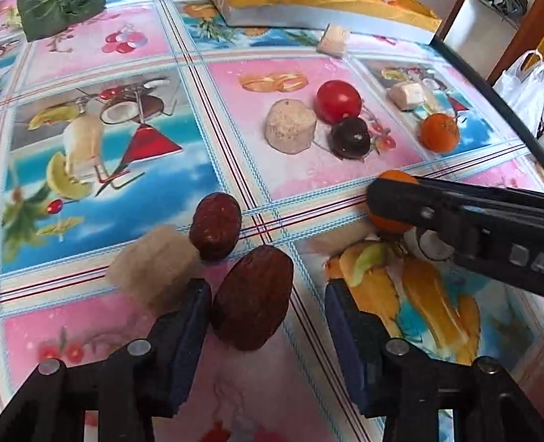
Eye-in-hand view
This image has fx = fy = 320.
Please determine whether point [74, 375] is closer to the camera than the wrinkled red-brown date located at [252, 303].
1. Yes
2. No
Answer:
1.
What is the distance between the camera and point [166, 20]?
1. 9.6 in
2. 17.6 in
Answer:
1.
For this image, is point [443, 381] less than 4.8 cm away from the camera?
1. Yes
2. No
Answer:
2.
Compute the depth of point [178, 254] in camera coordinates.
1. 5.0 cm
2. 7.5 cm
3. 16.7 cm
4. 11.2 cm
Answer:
4.
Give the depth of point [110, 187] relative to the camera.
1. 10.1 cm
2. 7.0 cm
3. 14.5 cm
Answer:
3.
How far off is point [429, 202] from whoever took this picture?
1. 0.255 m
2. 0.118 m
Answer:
2.
